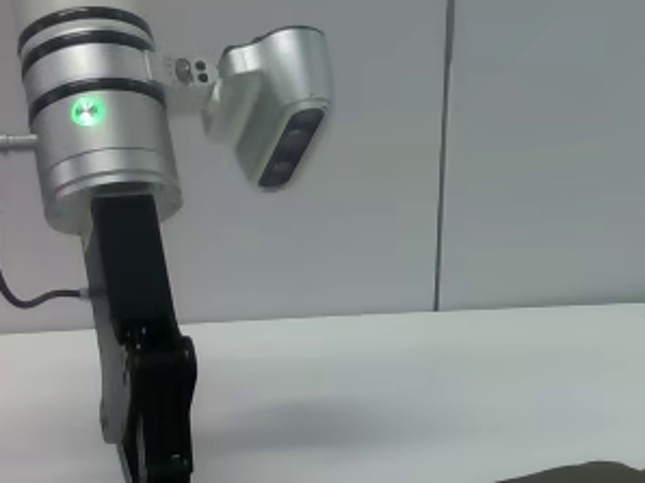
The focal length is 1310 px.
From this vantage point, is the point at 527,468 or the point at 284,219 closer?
the point at 527,468

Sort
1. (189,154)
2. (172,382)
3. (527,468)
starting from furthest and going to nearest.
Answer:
(189,154)
(527,468)
(172,382)

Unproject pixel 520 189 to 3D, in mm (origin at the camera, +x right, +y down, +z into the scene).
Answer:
(138, -36, 911)

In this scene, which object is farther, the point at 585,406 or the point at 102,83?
the point at 585,406

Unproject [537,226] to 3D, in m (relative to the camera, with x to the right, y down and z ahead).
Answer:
(0.153, -0.011, 0.923)

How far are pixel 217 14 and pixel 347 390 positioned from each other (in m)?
0.250

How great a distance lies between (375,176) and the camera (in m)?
0.881

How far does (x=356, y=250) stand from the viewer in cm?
89.3

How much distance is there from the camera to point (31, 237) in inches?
32.93

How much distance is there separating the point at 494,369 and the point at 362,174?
0.167 m

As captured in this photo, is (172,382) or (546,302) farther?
(546,302)

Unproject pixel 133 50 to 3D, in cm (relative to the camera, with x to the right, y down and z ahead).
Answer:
(-8.1, -8.2, 57.7)

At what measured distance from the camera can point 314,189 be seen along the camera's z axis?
87.4cm

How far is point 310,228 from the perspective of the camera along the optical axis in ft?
2.889

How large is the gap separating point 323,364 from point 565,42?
283 millimetres

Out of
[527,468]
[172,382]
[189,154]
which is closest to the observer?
[172,382]

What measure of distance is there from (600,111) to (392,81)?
15.7 cm

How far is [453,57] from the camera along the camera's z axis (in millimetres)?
871

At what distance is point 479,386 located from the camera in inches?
30.34

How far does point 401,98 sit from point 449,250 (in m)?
0.115

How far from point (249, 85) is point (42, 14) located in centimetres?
9.3

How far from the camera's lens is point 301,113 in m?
0.593

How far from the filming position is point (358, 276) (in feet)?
2.949
